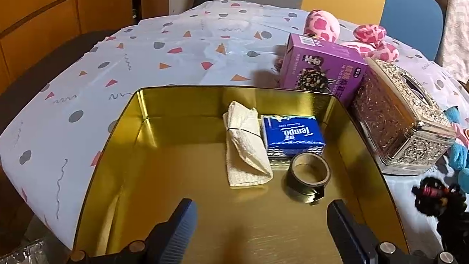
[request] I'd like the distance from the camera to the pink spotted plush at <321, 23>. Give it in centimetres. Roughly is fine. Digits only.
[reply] 36
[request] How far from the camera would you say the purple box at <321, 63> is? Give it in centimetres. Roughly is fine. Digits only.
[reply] 29
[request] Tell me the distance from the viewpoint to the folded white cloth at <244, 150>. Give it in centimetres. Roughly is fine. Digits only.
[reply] 22
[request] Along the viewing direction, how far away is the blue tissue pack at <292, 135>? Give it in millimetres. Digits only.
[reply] 260
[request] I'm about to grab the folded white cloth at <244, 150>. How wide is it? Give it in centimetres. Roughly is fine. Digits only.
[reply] 4
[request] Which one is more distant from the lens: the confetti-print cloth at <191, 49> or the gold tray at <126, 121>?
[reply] confetti-print cloth
